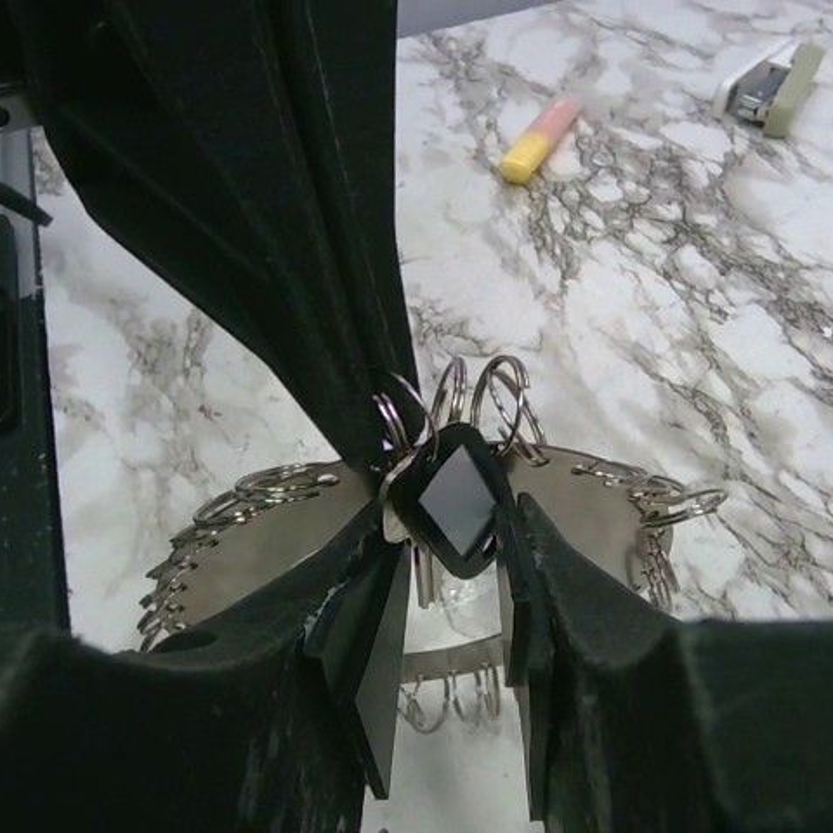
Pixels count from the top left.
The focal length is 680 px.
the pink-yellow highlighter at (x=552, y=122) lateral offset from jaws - Right: 6 centimeters
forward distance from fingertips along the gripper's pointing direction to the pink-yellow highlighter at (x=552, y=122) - 40 centimeters
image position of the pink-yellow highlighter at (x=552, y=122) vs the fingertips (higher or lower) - Higher
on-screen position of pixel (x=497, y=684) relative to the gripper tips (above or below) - Below
